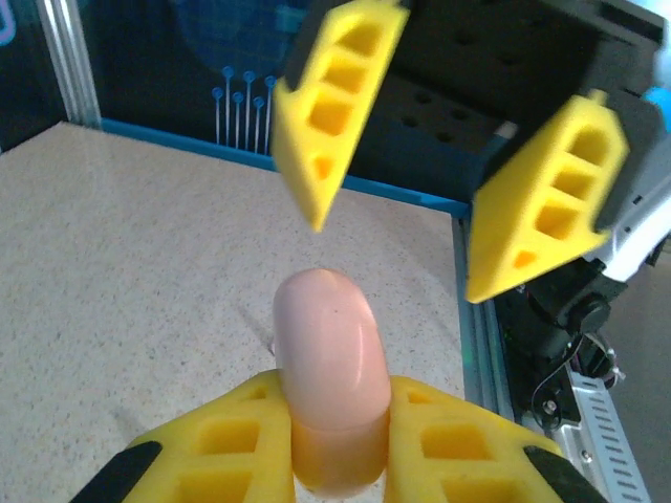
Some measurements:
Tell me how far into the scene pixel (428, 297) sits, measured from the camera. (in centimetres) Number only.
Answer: 52.9
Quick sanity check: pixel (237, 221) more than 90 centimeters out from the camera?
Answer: no
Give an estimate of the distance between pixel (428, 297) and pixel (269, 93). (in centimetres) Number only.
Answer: 42.2
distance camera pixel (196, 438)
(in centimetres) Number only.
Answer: 6.5
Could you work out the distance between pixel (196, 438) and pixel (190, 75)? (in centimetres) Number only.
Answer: 73.5
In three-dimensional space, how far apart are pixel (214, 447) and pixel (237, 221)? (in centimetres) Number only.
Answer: 53.5
